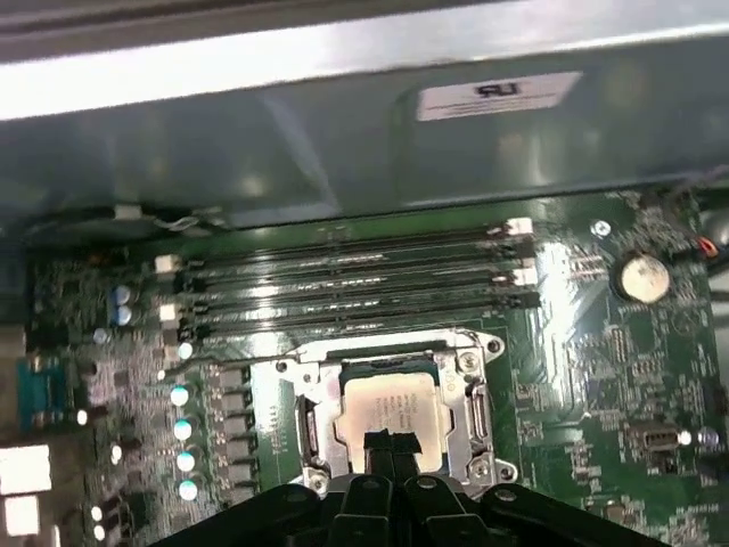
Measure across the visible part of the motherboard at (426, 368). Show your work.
True size ≈ 31.2 cm
Edge pixels: (18, 369), (719, 368)
Size in pixels = √((719 − 18)² + (369 − 368)²) = 701 px
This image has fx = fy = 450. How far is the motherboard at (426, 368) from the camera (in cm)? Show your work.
Depth = focal length × true size ÷ size in pixels = 450 × 31.2 ÷ 701 = 20.0 cm
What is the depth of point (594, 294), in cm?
19.9
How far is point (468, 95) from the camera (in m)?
0.090
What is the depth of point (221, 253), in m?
0.206
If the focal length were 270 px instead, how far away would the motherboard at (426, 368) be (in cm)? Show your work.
Depth = focal length × true size ÷ size in pixels = 270 × 31.2 ÷ 701 = 12.0 cm
